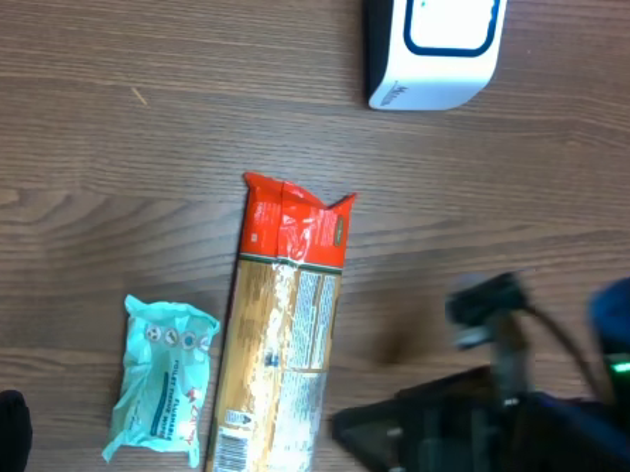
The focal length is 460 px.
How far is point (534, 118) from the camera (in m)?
0.425
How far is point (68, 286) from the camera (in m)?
0.362
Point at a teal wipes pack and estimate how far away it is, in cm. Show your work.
Pixel: (171, 331)
Endpoints: (152, 448), (174, 302)
Span in pixels = √((174 − 152)² + (448 − 302)²) = 148 px
Real span ≈ 10.9 cm
Depth = focal length × real span ÷ span in pixels = 460 × 10.9 ÷ 148 = 33.9 cm
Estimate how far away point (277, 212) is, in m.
0.355
